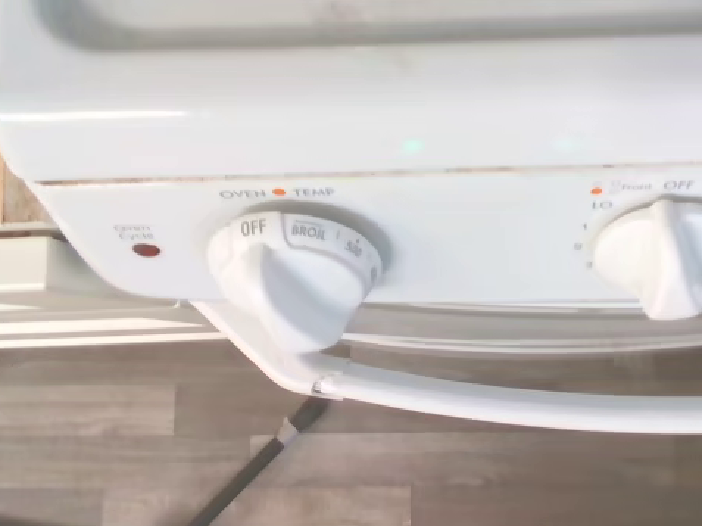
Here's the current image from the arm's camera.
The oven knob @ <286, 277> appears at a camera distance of 29.0 cm.
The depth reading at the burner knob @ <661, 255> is 28.8 cm.
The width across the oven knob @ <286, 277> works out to 5.3 cm.
